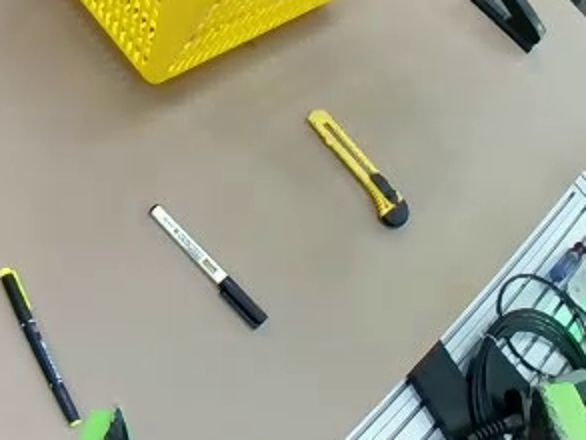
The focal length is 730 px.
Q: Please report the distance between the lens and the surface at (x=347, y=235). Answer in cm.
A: 69.3
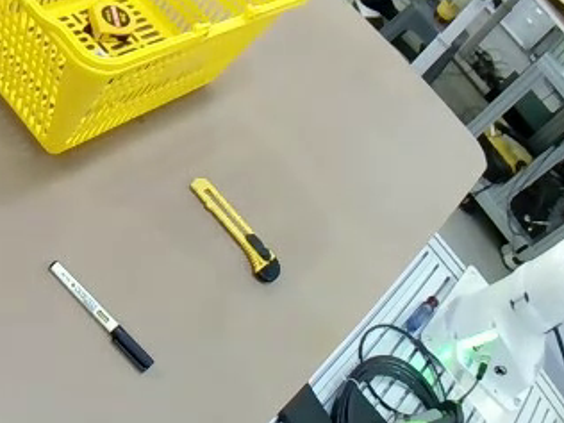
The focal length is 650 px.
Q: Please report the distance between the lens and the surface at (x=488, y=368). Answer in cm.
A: 99.7
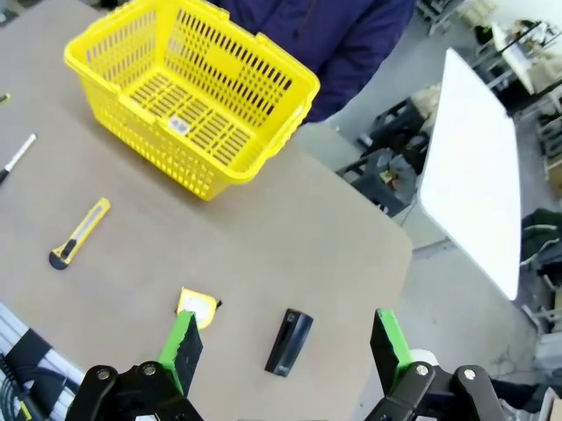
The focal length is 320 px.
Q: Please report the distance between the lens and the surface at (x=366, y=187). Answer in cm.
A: 152.6
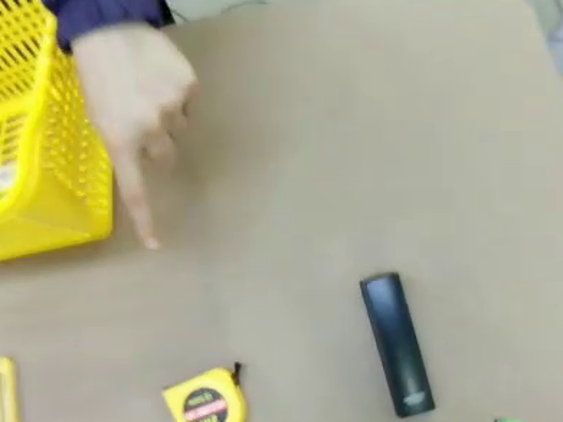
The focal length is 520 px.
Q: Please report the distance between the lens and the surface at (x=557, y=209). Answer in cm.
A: 42.3
